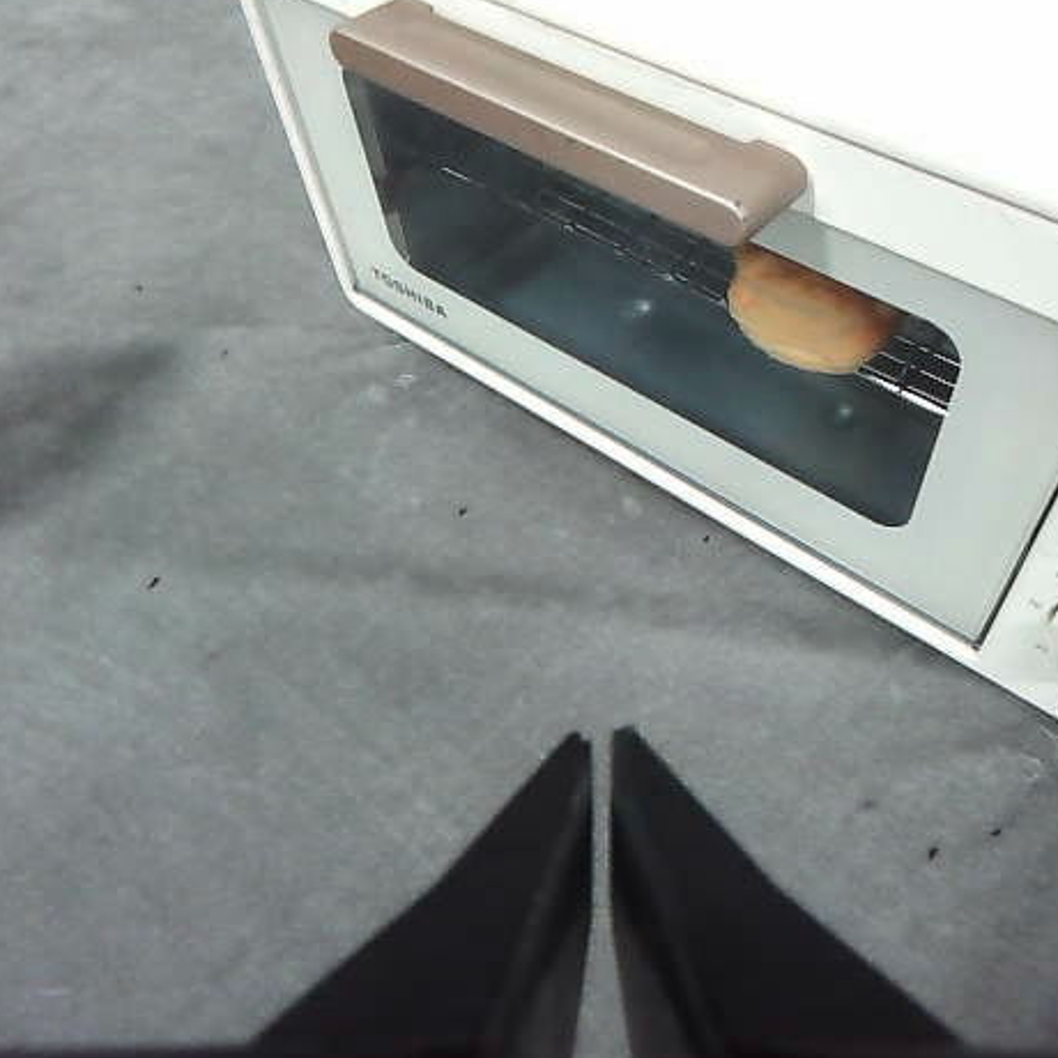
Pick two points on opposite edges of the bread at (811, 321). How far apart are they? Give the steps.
Actual size ≈ 5.0 cm
Edges: (730, 286), (878, 351)
Apparent size = √((878 − 730)² + (351 − 286)²) = 162 px
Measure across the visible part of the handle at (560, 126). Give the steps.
Actual size ≈ 2.3 cm
Edges: (545, 162), (581, 80)
Apparent size = √((581 − 545)² + (162 − 80)²) = 90 px
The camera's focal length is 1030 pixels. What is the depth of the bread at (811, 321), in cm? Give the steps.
Depth = focal length × actual size ÷ apparent size = 1030 × 5.0 ÷ 162 = 31.8 cm
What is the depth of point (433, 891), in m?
0.09
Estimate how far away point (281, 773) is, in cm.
36.2
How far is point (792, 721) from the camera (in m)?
0.36
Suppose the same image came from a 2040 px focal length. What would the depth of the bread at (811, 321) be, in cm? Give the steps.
Depth = focal length × actual size ÷ apparent size = 2040 × 5.0 ÷ 162 = 63.0 cm
